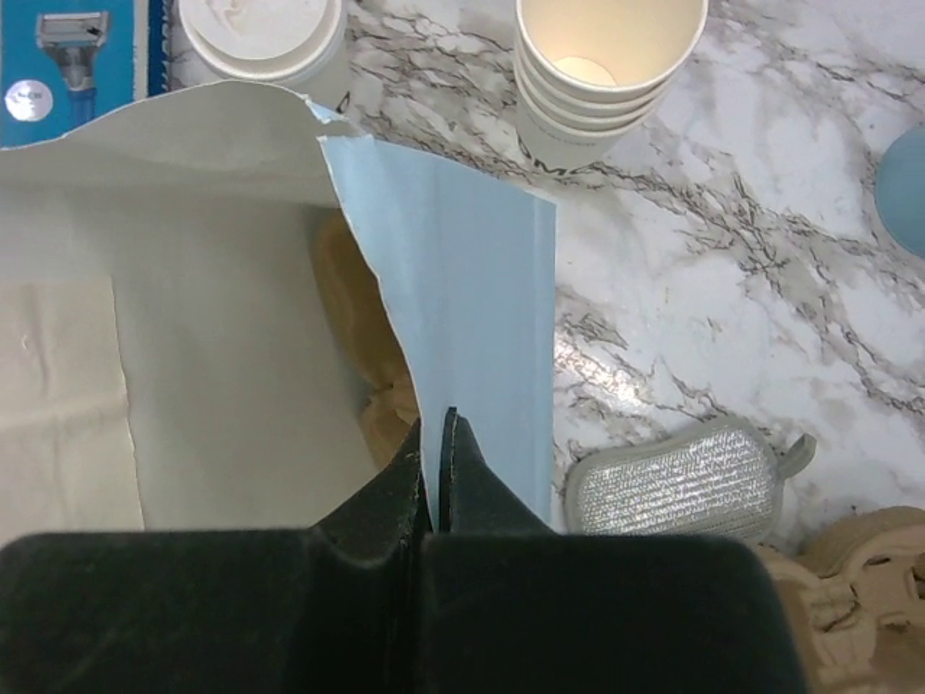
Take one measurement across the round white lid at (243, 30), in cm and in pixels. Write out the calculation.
Actual size ≈ 6.2 cm
Edge pixels: (195, 30), (315, 30)
Size in the image = 315 − 195 = 120 px
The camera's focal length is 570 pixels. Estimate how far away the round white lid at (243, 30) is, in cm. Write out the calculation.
Depth = focal length × actual size ÷ size in the image = 570 × 6.2 ÷ 120 = 29.4 cm
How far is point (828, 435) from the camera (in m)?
0.417
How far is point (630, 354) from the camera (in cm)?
41.6
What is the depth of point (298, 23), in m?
0.301
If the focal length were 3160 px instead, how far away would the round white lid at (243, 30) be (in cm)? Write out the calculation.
Depth = focal length × actual size ÷ size in the image = 3160 × 6.2 ÷ 120 = 163.3 cm
